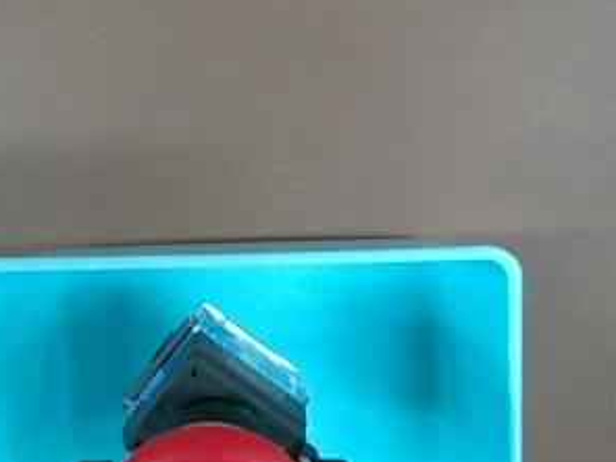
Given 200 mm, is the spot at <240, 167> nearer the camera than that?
no
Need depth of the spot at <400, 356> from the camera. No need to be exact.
approx. 273 mm
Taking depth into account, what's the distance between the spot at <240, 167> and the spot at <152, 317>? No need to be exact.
approx. 58 mm
